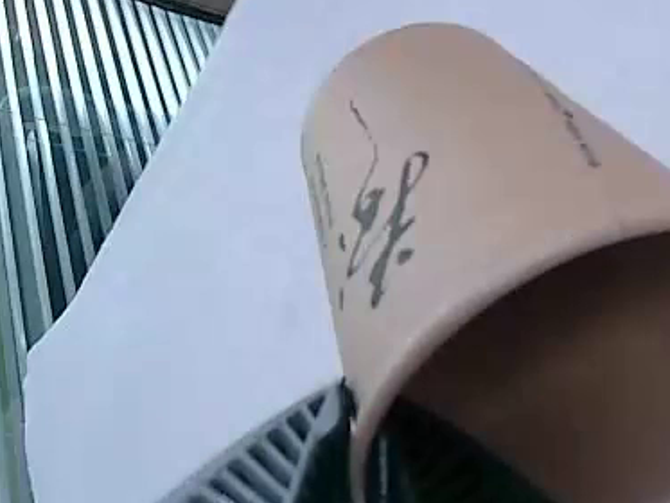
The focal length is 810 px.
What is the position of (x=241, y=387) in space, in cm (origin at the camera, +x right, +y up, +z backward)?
(-4.0, -5.9, -35.5)

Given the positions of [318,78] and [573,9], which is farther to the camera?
[318,78]

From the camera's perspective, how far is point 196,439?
0.38m

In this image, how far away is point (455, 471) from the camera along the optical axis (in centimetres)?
11.0

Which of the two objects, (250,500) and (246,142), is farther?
(246,142)

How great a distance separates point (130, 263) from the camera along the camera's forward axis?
0.46m

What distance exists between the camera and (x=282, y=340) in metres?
0.33

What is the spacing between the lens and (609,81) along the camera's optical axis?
0.722 ft

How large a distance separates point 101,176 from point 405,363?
2.412 feet

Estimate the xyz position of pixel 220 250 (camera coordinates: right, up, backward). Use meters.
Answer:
(-0.053, 0.000, -0.381)

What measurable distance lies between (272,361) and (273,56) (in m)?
0.13

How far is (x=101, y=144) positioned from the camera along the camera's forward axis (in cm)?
82.7

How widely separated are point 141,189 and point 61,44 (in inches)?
20.06

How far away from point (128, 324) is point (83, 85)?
492 millimetres

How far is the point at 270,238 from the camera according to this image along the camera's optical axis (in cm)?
34.8

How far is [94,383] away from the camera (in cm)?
47.7

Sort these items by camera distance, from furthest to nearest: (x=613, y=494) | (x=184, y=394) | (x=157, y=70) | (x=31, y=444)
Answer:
(x=157, y=70), (x=31, y=444), (x=184, y=394), (x=613, y=494)

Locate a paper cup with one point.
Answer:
(545,277)
